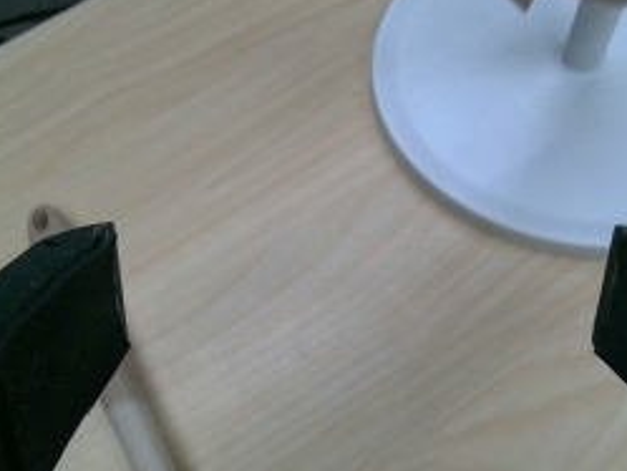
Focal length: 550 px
What's the depth of pixel column 270, row 358 in this frame? Reply in plain English.
=> Its depth is about 0.239 meters.
Is the pale wooden handle located at column 147, row 449 nearer than 0.1 meters to the camera or not?
=> no
i need the depth for pixel column 64, row 16
Reply in plain English.
=> It's 0.355 meters away.
Of pixel column 253, row 164 and pixel column 565, row 253, which sits deeper in the scene? Reply in plain English.
=> Farther: pixel column 253, row 164
As seen in the photo, which lies farther from the camera: pixel column 144, row 170 or pixel column 537, row 381? Reply in plain English.
=> That's pixel column 144, row 170.
